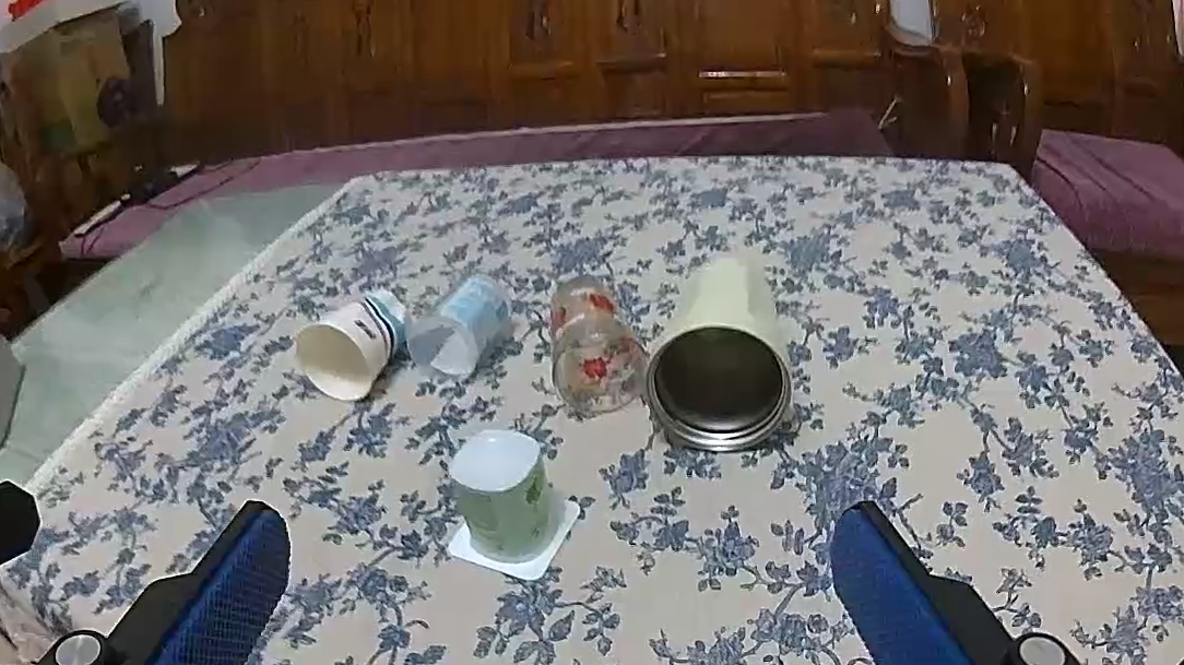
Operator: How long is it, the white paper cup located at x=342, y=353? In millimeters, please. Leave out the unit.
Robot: 95
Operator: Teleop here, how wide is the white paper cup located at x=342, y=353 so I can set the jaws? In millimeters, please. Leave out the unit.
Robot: 63
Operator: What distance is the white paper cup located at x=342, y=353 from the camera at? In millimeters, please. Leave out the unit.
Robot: 509
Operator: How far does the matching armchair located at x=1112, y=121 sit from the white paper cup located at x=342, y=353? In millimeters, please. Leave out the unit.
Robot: 1681
